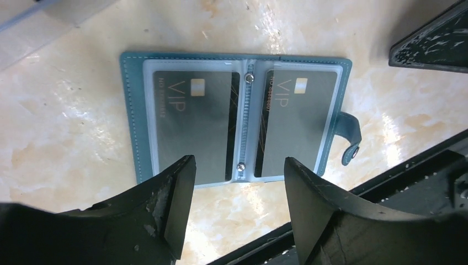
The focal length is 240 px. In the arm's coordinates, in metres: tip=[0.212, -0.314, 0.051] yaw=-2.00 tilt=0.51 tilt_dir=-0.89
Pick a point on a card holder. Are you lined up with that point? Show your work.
Card holder: at (239, 110)
Where the gripper would land: (228, 144)
Gap right in the picture ~ 0.008 m
Gap up in the picture ~ 0.026 m
Picture right, in the arm's axes = (cos(yaw), sin(yaw)) = (cos(-2.00), sin(-2.00)) = (-0.416, -0.909)
Picture up, in the arm's axes = (-sin(yaw), cos(yaw)) = (0.909, -0.416)
Move = gap right * picture right + gap up * picture up = 0.008 * (-0.416, -0.909) + 0.026 * (0.909, -0.416) = (0.020, -0.018) m
New position = tip + move = (0.212, -0.314) + (0.020, -0.018) = (0.232, -0.332) m
Distance to move = sqrt(0.020**2 + (-0.018)**2) = 0.027 m
Lined up (within 0.02 m)? 0.027 >= 0.02, so no
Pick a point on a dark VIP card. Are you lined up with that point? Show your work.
Dark VIP card: at (195, 95)
Where the gripper would land: (228, 144)
Gap right in the picture ~ -0.021 m
Gap up in the picture ~ 0.039 m
Picture right, in the arm's axes = (cos(yaw), sin(yaw)) = (cos(-2.00), sin(-2.00)) = (-0.416, -0.909)
Picture up, in the arm's axes = (-sin(yaw), cos(yaw)) = (0.909, -0.416)
Move = gap right * picture right + gap up * picture up = -0.021 * (-0.416, -0.909) + 0.039 * (0.909, -0.416) = (0.044, 0.003) m
New position = tip + move = (0.212, -0.314) + (0.044, 0.003) = (0.256, -0.311) m
Distance to move = sqrt(0.044**2 + 0.003**2) = 0.044 m
Lined up (within 0.02 m)? 0.044 >= 0.02, so no
